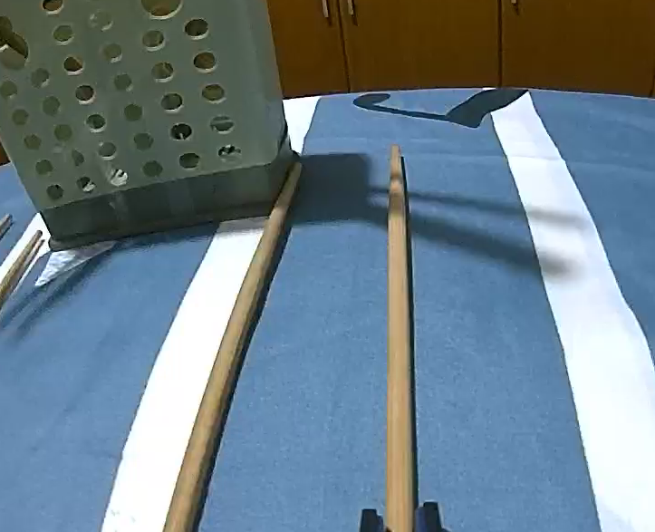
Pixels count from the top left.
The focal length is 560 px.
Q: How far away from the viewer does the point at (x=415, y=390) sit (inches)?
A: 6.2 inches
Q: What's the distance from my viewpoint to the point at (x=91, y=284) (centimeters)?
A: 23.4 centimeters
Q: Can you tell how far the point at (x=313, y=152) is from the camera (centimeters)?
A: 29.3 centimeters
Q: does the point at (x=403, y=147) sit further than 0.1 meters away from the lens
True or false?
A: true
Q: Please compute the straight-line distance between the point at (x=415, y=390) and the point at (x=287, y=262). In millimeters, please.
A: 82 millimeters
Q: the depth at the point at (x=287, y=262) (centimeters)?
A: 21.7 centimeters
